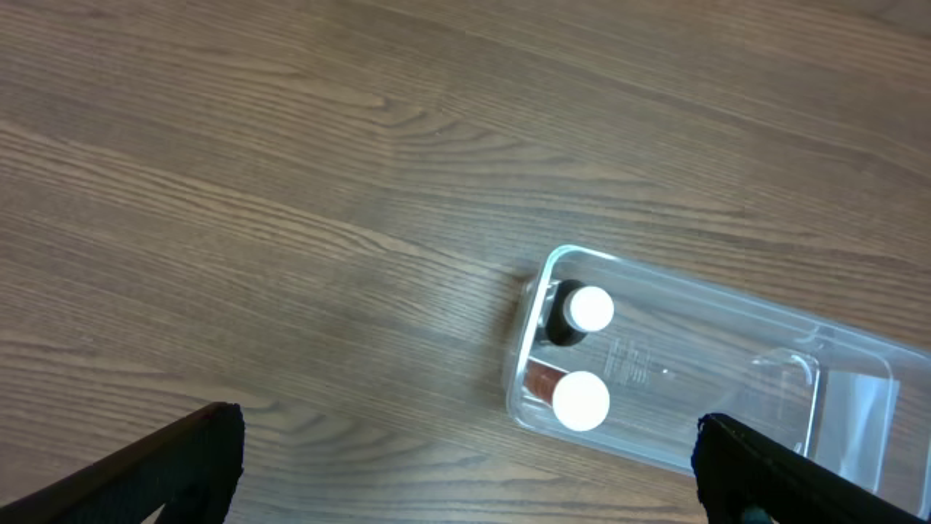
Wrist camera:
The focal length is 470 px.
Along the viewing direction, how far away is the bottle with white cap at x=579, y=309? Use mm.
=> 314 mm
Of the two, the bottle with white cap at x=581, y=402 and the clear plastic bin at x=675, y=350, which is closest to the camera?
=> the bottle with white cap
